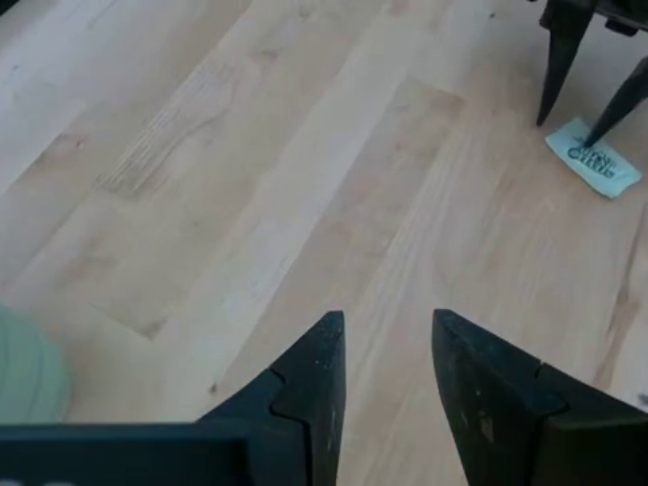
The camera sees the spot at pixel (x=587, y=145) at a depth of 29.9 centimetres.
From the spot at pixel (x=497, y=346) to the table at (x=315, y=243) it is 19.7 centimetres.
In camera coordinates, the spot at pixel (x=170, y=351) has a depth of 24.9 centimetres.
